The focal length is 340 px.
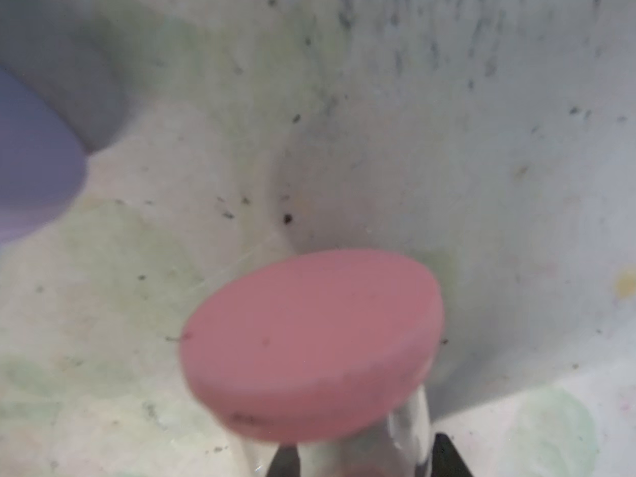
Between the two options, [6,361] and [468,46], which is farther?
[6,361]

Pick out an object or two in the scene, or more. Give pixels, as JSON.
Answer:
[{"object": "pink-capped hourglass", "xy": [311, 344]}]

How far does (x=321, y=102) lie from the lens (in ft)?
0.24

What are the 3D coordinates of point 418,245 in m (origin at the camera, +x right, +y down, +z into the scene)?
(0.025, 0.002, 0.083)

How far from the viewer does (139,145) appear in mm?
79

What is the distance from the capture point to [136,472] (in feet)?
0.36

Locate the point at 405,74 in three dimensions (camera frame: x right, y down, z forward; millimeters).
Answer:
(19, -32, 71)

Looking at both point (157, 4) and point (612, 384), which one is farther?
point (612, 384)

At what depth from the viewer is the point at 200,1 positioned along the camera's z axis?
70 millimetres

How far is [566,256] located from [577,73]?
0.04m

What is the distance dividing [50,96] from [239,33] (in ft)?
0.14

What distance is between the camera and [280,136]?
0.08m

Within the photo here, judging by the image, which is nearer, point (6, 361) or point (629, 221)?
point (629, 221)

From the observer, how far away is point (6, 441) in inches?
4.27

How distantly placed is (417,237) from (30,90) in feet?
0.28

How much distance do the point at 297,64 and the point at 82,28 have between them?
0.04 meters

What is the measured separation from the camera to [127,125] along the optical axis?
0.08 meters

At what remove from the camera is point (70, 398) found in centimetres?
10.3
